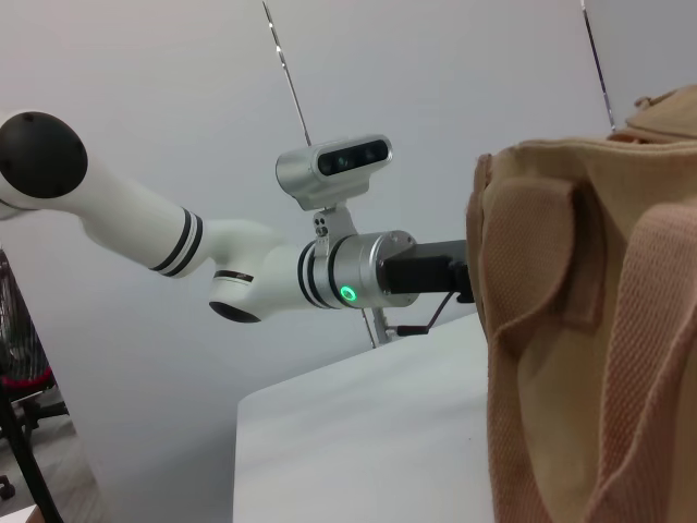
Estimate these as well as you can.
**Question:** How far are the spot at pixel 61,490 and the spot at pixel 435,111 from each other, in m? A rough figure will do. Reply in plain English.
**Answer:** Just about 2.83 metres.

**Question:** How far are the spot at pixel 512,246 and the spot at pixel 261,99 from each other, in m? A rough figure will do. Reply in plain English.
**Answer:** Just about 0.60 metres.

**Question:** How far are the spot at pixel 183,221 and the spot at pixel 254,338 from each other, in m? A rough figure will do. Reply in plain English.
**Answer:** Just about 0.34 metres.

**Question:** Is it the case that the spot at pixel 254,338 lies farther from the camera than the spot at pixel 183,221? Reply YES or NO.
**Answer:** YES

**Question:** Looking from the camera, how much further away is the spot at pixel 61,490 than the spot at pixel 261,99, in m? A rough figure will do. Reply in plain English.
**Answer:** About 2.16 metres.

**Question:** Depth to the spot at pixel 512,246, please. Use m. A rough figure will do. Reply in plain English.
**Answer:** Approximately 0.28 metres.

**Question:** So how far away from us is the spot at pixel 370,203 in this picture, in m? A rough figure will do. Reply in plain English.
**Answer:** That's 0.86 metres.

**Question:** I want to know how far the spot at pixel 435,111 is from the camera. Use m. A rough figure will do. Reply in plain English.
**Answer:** It's roughly 0.86 metres from the lens.

